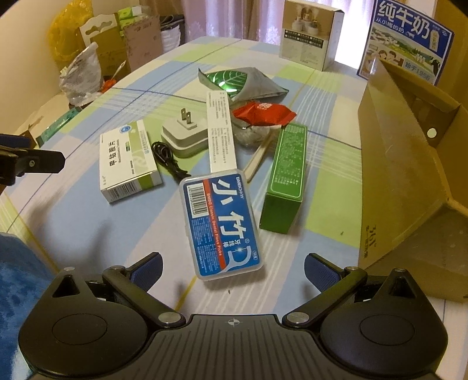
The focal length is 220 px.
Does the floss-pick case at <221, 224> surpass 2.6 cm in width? yes
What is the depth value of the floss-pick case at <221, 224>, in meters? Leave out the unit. 0.168
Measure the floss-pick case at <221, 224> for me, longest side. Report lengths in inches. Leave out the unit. 3.3
